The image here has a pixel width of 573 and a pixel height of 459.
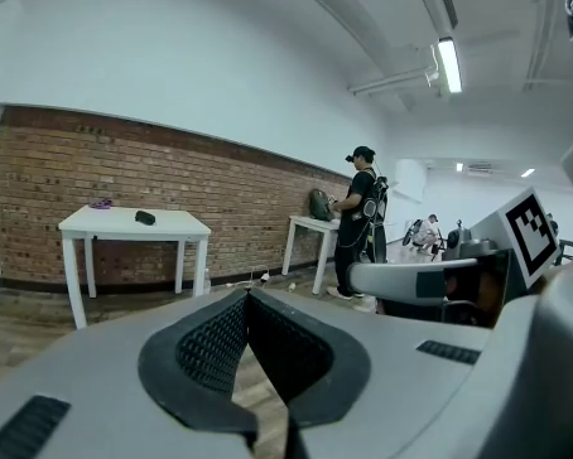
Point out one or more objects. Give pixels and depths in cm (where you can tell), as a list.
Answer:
- white counter (181, 225): 106.4 cm
- brick wall (32, 180)
- small dark case (145, 216): 88.1 cm
- bag (321, 203): 245.6 cm

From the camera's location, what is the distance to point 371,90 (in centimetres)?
255.0

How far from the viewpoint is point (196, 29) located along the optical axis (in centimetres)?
94.4

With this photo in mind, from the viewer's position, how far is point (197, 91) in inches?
45.04

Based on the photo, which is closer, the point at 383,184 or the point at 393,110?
the point at 383,184

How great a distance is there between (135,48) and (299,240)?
2.638 metres

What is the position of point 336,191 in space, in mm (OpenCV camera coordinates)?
(787, -583, 2966)

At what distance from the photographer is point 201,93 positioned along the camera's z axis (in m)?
1.172

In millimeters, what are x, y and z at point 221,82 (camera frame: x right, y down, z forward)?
(-506, -1244, 1255)

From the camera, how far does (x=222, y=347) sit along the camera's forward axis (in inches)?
3.35

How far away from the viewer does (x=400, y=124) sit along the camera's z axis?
11.708ft

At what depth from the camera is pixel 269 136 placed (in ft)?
5.674

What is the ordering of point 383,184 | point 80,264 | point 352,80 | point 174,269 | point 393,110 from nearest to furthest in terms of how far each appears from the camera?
point 80,264, point 174,269, point 383,184, point 352,80, point 393,110

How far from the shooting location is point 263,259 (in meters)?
2.225

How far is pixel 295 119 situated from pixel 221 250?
1628 millimetres

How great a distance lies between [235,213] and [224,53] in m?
1.535

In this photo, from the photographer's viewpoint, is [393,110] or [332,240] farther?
[393,110]

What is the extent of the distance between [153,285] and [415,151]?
15.716ft
